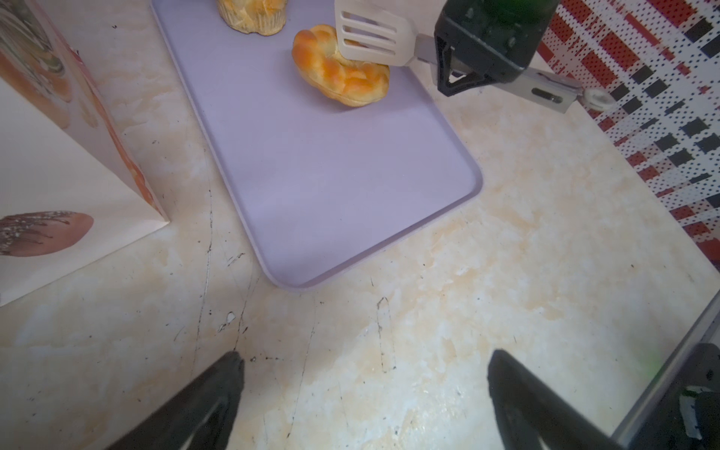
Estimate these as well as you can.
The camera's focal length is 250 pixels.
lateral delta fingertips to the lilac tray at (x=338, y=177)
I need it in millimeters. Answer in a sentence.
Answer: The arm's lateral step to align the jaws with the lilac tray at (x=338, y=177) is 25 millimeters left.
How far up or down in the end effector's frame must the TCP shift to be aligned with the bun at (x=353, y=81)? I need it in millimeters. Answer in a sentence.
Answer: The up/down move of the end effector in its own frame that lines it up with the bun at (x=353, y=81) is 91 millimeters up.
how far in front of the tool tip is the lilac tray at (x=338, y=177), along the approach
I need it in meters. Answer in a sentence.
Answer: The along-axis distance from the fingertips to the lilac tray at (x=338, y=177) works out to 0.200 meters.
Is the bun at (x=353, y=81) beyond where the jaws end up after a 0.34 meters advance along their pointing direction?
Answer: No.
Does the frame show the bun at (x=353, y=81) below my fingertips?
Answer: No.
